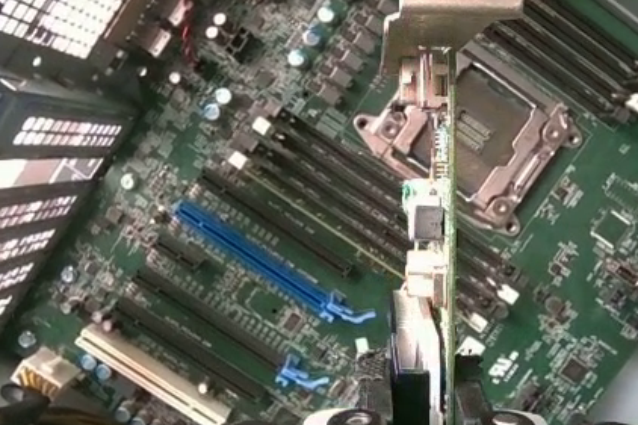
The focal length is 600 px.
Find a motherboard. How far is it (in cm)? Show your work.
Position in the image: (221, 286)
Endpoints: (152, 62), (607, 384)
Size in pixels = √((607 − 152)² + (384 − 62)²) = 557 px
Actual size ≈ 29.3 cm
Distance = focal length × actual size ÷ size in pixels = 600 × 29.3 ÷ 557 = 31.6 cm
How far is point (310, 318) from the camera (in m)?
0.314
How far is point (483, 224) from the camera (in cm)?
31.0
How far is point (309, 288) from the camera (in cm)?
30.7
